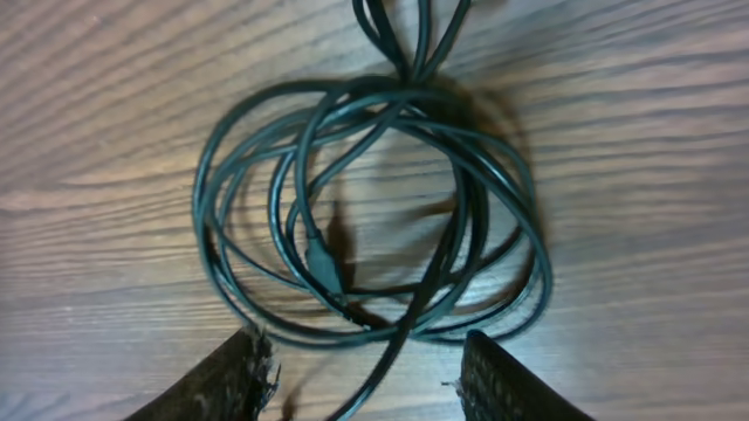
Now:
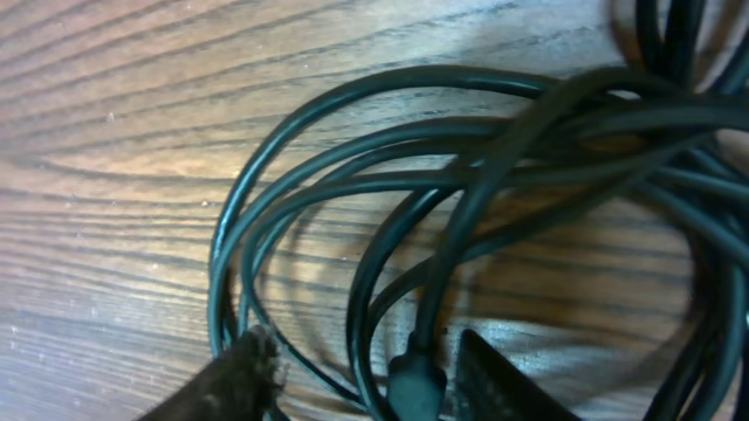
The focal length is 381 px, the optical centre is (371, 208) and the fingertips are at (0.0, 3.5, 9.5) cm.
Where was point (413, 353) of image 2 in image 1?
[309, 240]
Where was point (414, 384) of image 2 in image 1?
[317, 258]
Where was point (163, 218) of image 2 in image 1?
[155, 203]
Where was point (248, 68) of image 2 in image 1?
[186, 97]
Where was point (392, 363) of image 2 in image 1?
[305, 252]
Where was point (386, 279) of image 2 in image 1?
[287, 209]
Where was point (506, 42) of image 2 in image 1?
[325, 59]
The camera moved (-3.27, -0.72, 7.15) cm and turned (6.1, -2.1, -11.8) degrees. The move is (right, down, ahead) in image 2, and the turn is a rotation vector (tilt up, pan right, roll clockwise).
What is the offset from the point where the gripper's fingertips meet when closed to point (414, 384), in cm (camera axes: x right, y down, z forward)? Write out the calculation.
Same point in image 1: (317, 258)
Lens distortion: small
Corrected for the turn = (317, 258) rotated by (-6.1, 2.1, 11.8) degrees = (317, 288)
Disparity in x = 317 - 414 = -97 px
Pixels from centre = 317 - 371 = -54 px
Depth = (focal length * move right - pixels from centre * move ahead) / disparity = (381 * (-3.27) - (-54) * 7.15) / (-97) = (-1245.87 - (-386.1)) / (-97) = -859.77 / (-97) = 8.9 cm
Right of the camera = (x - centre x) * depth / focal length = (414 - 371) * 8.9 / 381 = 1.0 cm
Down from the camera = (y - centre y) * depth / focal length = (384 - 208) * 8.9 / 381 = 4.1 cm
Offset = (right, down, depth) - fingertips = (1.0, 4.1, 8.9) - (0.0, 3.5, 9.5) = (1.0, 0.6, -0.6) cm
Is that point where the fingertips would close? yes
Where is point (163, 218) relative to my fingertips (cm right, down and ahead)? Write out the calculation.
Same point in image 1: (155, 203)
Lens distortion: small
Corrected for the turn = (155, 203) rotated by (-6.1, 2.1, 11.8) degrees = (175, 201)
Disparity in y = 201 - 218 = -17 px
Pixels from centre = 201 - 208 = -7 px
Depth = (focal length * move down - pixels from centre * move ahead) / disparity = (381 * (-0.72) - (-7) * 7.15) / (-17) = (-274.32 - (-50.05)) / (-17) = -224.27 / (-17) = 13.2 cm
Right of the camera = (x - centre x) * depth / focal length = (163 - 371) * 13.2 / 381 = -7.2 cm
Down from the camera = (y - centre y) * depth / focal length = (218 - 208) * 13.2 / 381 = 0.3 cm
Offset = (right, down, depth) - fingertips = (-7.2, 0.3, 13.2) - (0.0, 3.5, 9.5) = (-7.2, -3.2, 3.7) cm
Is that point where the fingertips would close? no
